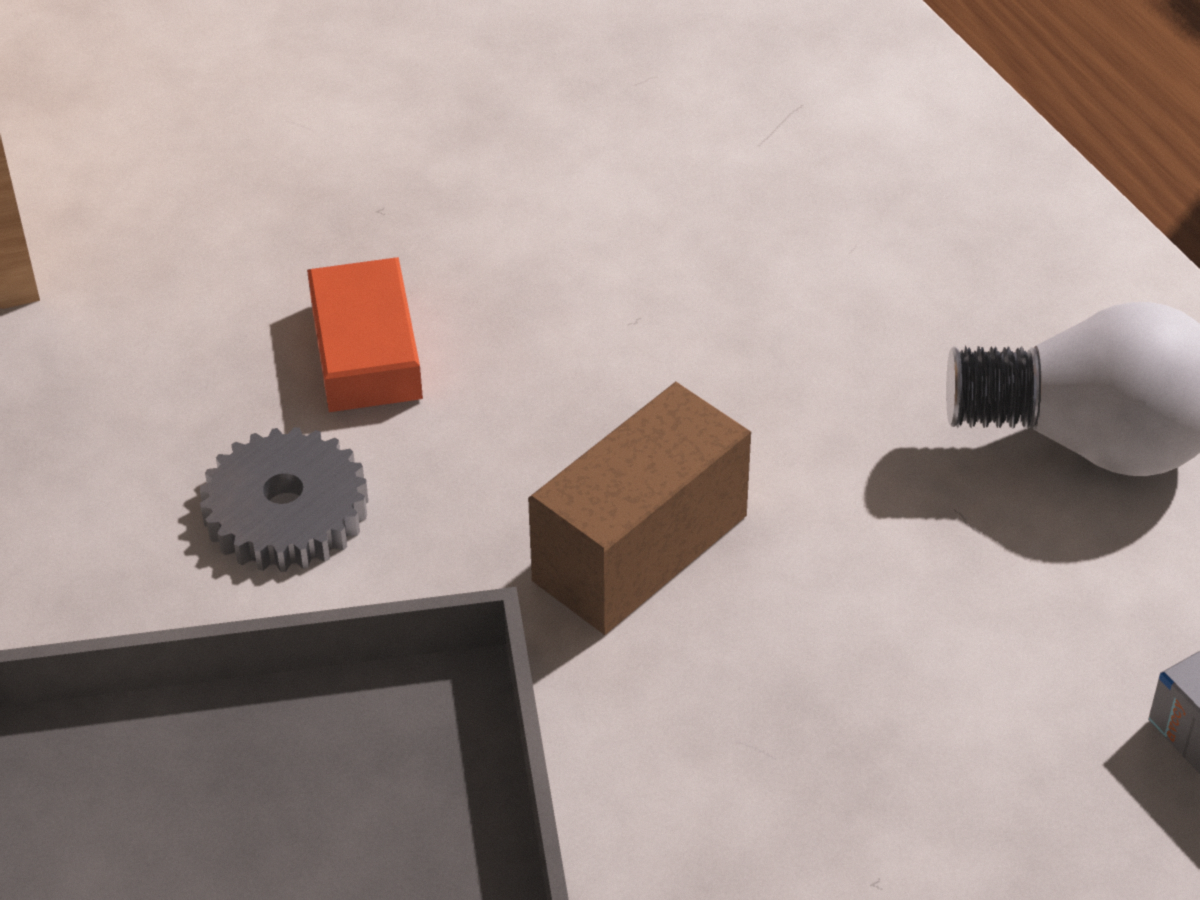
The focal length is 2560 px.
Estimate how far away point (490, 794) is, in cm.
71.7
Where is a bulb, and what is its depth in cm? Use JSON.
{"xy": [1094, 388], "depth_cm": 76.7}
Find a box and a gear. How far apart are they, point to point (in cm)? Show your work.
Box: pixel (639, 506), depth ≈ 73.9 cm
Gear: pixel (292, 523), depth ≈ 77.6 cm
Difference across the image ≈ 10.5 cm
Depth difference = 77.6 - 73.9 = 3.7 cm
Distance = √(difference across the image² + depth difference²) = √(10.5² + 3.7²) = 11.1 cm
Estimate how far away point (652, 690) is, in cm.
74.5
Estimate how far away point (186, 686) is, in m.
0.74
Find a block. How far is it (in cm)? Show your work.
Location: (364, 334)
Opposite edges: (317, 341), (411, 326)
Size in pixels = √((411 - 317)² + (341 - 326)²) = 95 px
Physical size ≈ 3.0 cm
Depth = focal length · physical size / size in pixels = 2560 · 3.0 / 95 = 80.8 cm
